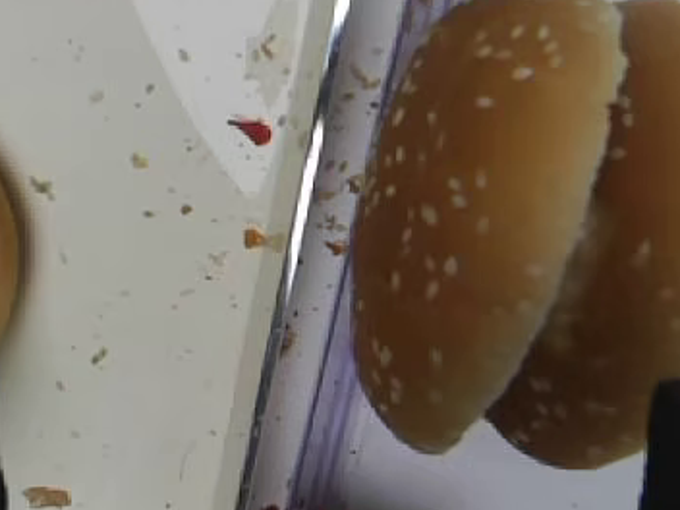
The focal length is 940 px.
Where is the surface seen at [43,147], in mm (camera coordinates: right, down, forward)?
(-75, -27, 237)

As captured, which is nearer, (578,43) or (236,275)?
(578,43)

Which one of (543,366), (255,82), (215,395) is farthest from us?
(215,395)

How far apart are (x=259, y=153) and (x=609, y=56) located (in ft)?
0.364

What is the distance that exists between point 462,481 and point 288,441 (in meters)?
0.048

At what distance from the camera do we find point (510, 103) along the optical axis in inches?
5.27

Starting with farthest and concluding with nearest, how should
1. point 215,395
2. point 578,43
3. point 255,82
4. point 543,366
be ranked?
point 215,395 > point 255,82 > point 543,366 > point 578,43

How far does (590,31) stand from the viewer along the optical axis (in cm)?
13.8

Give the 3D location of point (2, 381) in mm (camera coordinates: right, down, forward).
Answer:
(-93, 35, 263)

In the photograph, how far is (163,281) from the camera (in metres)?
0.247

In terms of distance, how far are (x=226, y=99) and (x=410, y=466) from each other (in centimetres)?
11.0

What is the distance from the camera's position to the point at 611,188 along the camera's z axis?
14.8cm

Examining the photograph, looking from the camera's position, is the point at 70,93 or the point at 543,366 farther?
the point at 70,93

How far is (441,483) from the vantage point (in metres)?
0.260

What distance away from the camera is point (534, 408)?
16.6 cm

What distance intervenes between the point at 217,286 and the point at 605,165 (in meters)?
0.123

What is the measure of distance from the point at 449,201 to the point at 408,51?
0.092m

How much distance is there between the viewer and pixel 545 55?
136 mm

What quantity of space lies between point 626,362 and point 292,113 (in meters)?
0.108

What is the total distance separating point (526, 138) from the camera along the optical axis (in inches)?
5.18

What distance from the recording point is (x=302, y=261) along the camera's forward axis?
9.56 inches

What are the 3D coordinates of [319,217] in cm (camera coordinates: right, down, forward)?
(-0.5, -1.0, 23.8)

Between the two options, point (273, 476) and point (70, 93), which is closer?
point (70, 93)
